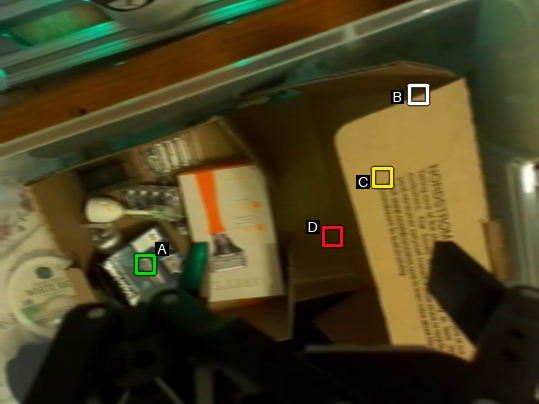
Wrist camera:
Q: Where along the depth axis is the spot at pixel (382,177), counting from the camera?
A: About 290 millimetres
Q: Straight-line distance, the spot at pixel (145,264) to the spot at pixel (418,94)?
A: About 426 millimetres
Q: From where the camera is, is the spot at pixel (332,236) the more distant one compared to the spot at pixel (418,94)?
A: Yep
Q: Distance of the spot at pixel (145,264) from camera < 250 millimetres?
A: Nope
